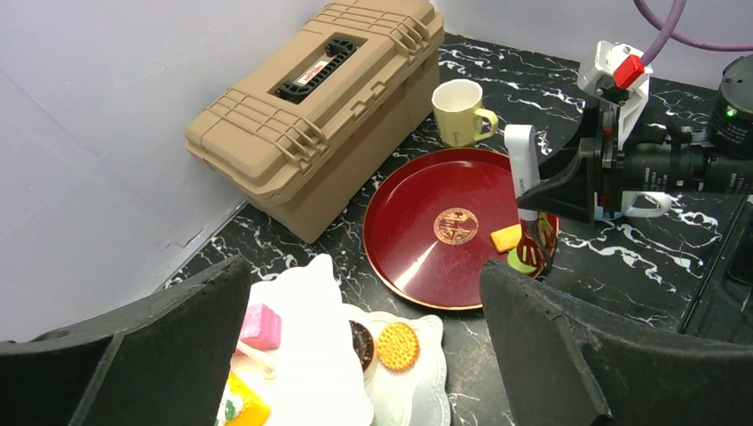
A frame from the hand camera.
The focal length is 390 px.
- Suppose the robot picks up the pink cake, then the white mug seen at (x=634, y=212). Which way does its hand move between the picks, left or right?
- right
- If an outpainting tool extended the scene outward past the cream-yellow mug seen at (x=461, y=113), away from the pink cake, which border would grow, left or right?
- right
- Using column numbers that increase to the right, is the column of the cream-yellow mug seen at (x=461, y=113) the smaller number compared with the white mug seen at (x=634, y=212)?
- yes
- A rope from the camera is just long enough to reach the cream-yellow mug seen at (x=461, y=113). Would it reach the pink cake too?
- yes
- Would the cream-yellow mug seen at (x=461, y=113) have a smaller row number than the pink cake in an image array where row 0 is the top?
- yes
